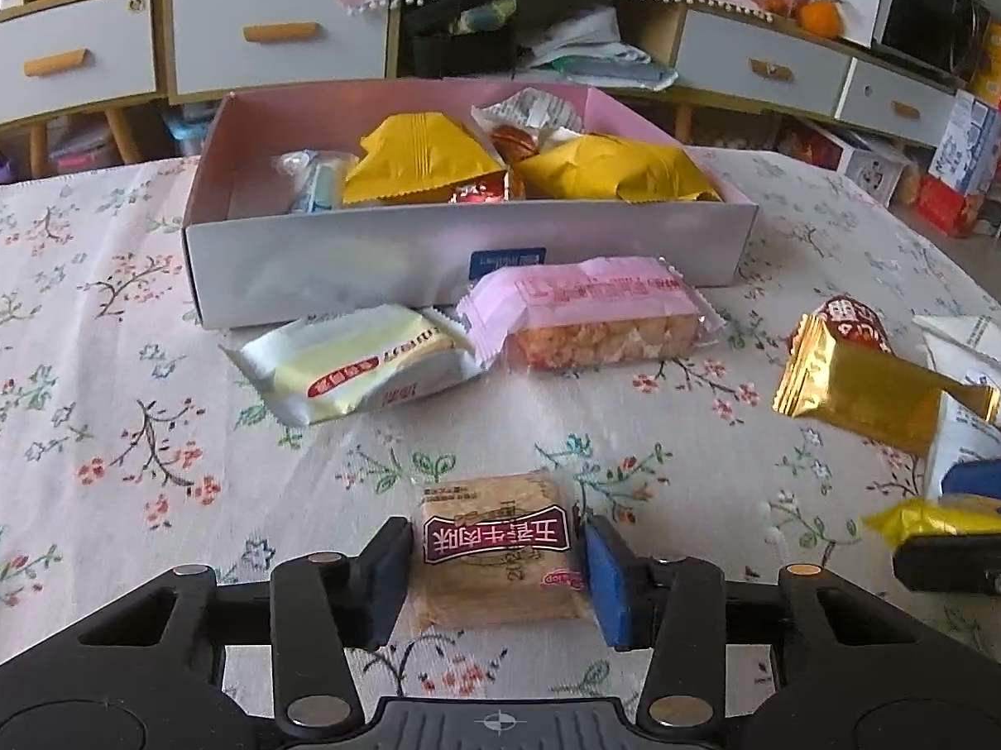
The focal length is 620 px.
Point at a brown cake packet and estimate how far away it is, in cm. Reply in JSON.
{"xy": [498, 548], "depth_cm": 14.0}
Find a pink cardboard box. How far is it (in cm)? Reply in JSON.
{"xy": [259, 265], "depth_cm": 21.0}
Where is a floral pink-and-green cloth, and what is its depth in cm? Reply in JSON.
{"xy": [47, 437], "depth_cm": 17.6}
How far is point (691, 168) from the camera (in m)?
0.27
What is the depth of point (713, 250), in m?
0.27
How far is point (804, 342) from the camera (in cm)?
22.2
